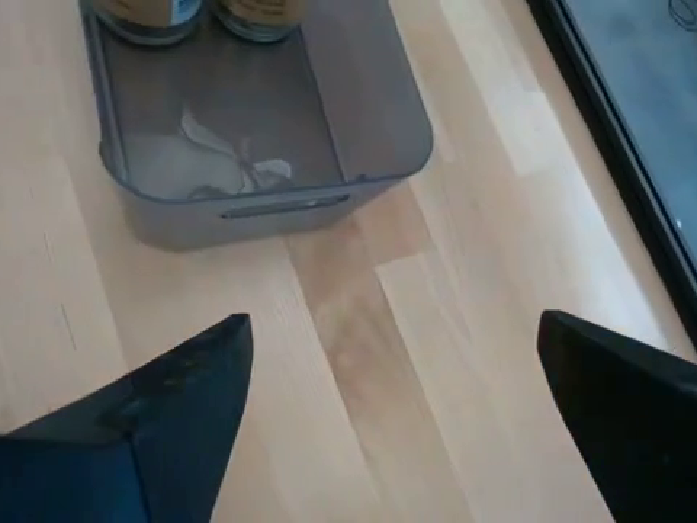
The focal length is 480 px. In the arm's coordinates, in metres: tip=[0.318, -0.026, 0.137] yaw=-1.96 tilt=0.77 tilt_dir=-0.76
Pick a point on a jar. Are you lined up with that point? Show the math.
Jar: pixel (263, 21)
Spot straight below the gripper: (271, 392)
Error right in the picture ≈ -0.023 m
Error up in the picture ≈ 0.200 m
Picture right, in the arm's axes = (cos(yaw), sin(yaw)) = (cos(-1.96), sin(-1.96)) = (-0.379, -0.925)
Picture up, in the arm's axes = (-sin(yaw), cos(yaw)) = (0.925, -0.379)
Move = error right · picture right + error up · picture up = -0.023 · (-0.379, -0.925) + 0.200 · (0.925, -0.379) = (0.194, -0.055) m
Goal = tip + move = (0.318, -0.026) + (0.194, -0.055) = (0.512, -0.081) m
Length of the move = √(0.194² + (-0.055)²) = 0.202 m
Lined up (within 0.02 m)? 0.202 ≥ 0.02, so no
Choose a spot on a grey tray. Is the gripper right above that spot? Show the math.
Grey tray: pixel (259, 135)
Spot straight below the gripper: (271, 392)
Error right in the picture ≈ -0.016 m
Error up in the picture ≈ 0.142 m
Picture right, in the arm's axes = (cos(yaw), sin(yaw)) = (cos(-1.96), sin(-1.96)) = (-0.379, -0.925)
Picture up, in the arm's axes = (-sin(yaw), cos(yaw)) = (0.925, -0.379)
Move = error right · picture right + error up · picture up = -0.016 · (-0.379, -0.925) + 0.142 · (0.925, -0.379) = (0.137, -0.039) m
Goal = tip + move = (0.318, -0.026) + (0.137, -0.039) = (0.455, -0.065) m
Length of the move = √(0.137² + (-0.039)²) = 0.142 m
Lined up (within 0.02 m)? 0.142 ≥ 0.02, so no
